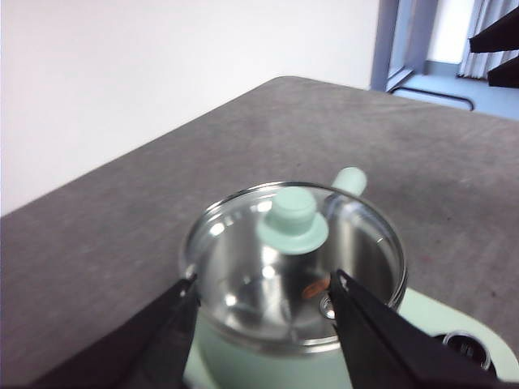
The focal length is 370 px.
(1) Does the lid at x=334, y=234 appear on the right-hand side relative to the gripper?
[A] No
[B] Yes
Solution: B
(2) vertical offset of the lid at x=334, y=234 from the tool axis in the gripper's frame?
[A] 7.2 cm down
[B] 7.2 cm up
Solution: A
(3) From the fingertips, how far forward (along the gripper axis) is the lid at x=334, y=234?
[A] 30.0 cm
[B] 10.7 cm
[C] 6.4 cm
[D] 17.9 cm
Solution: D
